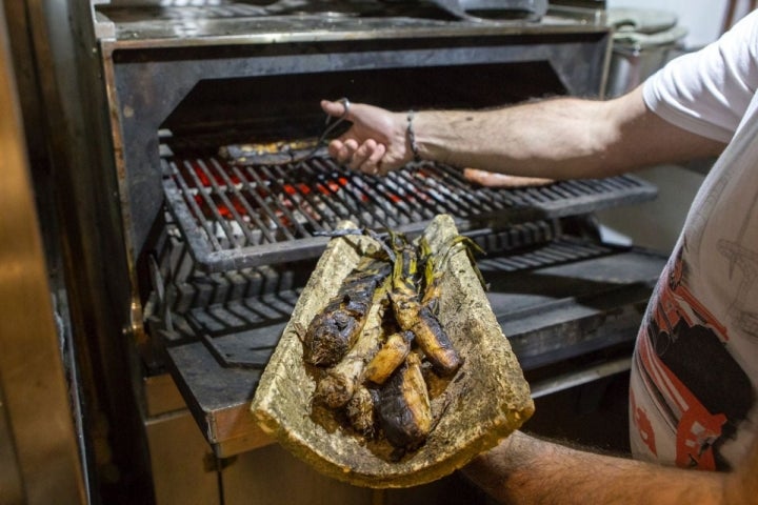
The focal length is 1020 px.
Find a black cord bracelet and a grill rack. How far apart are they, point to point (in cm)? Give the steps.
Black cord bracelet: at (412, 137), depth ~ 130.3 cm
Grill rack: at (339, 194), depth ~ 132.3 cm
Difference in the image plane ~ 11.8 cm
Depth difference = 132.3 - 130.3 = 2.0 cm
Total distance = sqrt(difference in the image plane**2 + depth difference**2) = sqrt(11.8**2 + 2.0**2) = 12.0 cm
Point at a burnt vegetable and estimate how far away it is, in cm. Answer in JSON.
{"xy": [420, 315], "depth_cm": 101.5}
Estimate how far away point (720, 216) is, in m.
0.982
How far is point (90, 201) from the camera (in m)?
1.479
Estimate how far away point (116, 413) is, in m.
1.625
